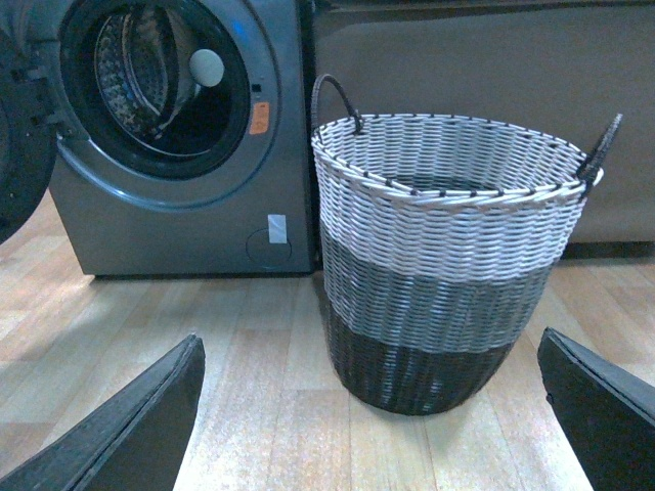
The photo places point (225, 347) at a depth of 85.2 cm.
Point (482, 454) has a depth from the camera of 62.4 cm.
Of the two, point (412, 428) and point (207, 188), the farther is point (207, 188).
Measured in 3D, the distance from point (16, 381) to point (207, 188) is 52.4 cm.
The estimated depth of point (513, 143) from the camera is 75.8 cm.
The distance from the camera to point (16, 381) is 78.1 cm.
From the lens, point (132, 301) is about 97.7 cm away.
